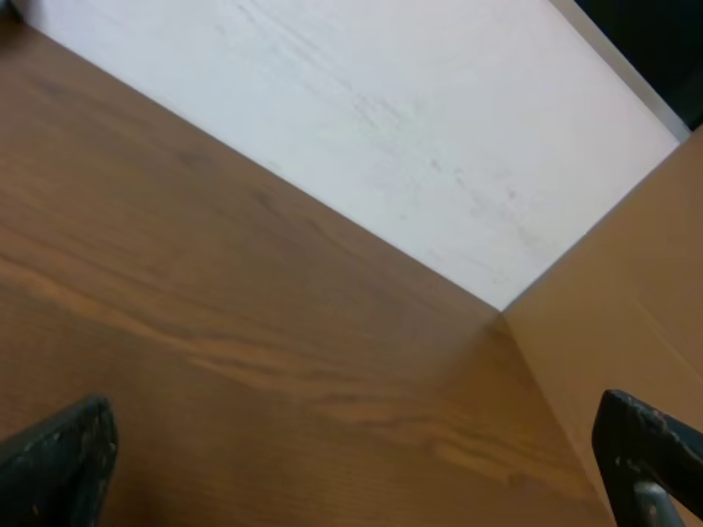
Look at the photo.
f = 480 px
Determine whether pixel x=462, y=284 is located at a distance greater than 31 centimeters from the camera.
yes
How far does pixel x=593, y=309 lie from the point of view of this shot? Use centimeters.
Around 64.2 centimeters.
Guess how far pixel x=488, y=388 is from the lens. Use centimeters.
It's roughly 54.5 centimeters from the lens.
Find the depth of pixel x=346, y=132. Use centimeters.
Depth: 58.9 centimeters.
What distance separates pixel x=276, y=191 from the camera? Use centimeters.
Pixel x=276, y=191 sits about 56.9 centimeters away.
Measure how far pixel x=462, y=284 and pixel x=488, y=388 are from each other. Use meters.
I'd say 0.226 meters.
